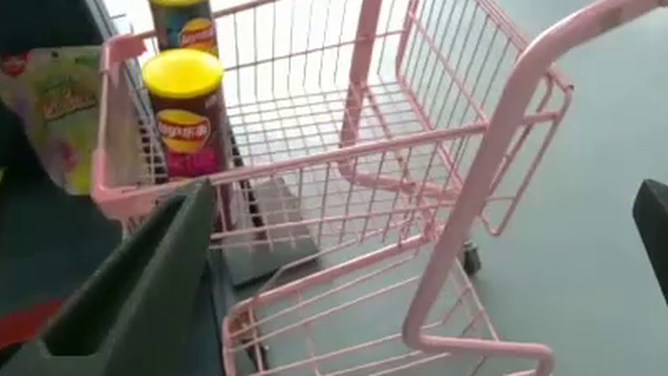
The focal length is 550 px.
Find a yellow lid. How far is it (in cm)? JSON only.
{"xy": [184, 71], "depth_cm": 47.5}
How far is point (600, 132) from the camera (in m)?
1.65
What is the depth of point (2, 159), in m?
0.83
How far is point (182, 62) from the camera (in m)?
0.48
